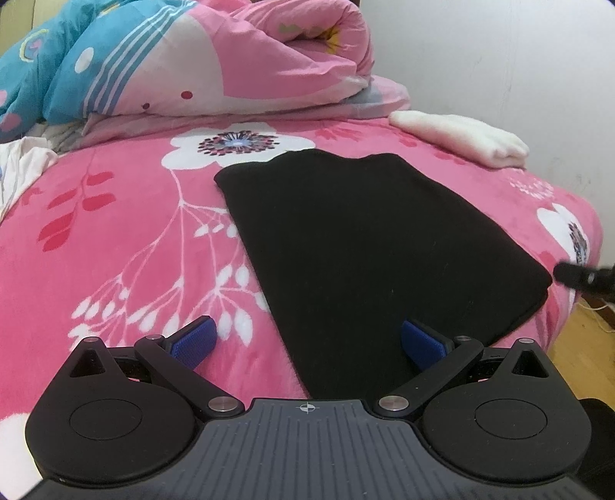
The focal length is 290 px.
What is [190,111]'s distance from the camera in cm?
45.3

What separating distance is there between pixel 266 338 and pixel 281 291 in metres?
0.031

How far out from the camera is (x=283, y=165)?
0.302 meters

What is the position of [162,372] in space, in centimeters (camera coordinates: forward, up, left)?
(7.2, -3.5, 4.3)

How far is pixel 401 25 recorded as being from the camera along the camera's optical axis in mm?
1291

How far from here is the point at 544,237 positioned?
10.80 inches

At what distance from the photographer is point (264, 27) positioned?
0.465 metres

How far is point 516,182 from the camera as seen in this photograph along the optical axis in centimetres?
42.3

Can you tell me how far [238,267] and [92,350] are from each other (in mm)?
125

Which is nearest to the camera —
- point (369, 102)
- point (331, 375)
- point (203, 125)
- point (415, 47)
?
point (331, 375)

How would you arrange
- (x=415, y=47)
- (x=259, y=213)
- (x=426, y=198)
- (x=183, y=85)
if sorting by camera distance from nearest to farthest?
(x=259, y=213), (x=426, y=198), (x=183, y=85), (x=415, y=47)

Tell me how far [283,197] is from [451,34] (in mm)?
1592

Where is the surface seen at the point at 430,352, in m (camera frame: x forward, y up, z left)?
(0.111, -0.042, -0.052)

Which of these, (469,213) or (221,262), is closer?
(221,262)

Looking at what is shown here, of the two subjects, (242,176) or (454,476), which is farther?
(242,176)

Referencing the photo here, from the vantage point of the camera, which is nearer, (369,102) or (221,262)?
(221,262)

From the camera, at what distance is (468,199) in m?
0.324

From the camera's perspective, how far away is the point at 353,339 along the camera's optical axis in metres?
0.144

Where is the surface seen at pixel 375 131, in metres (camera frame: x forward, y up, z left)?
(0.571, 0.265, -0.142)

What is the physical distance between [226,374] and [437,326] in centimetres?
11.8

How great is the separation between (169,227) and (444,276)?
0.224m

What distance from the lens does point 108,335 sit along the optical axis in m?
0.135

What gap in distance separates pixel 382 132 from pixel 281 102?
0.742 feet
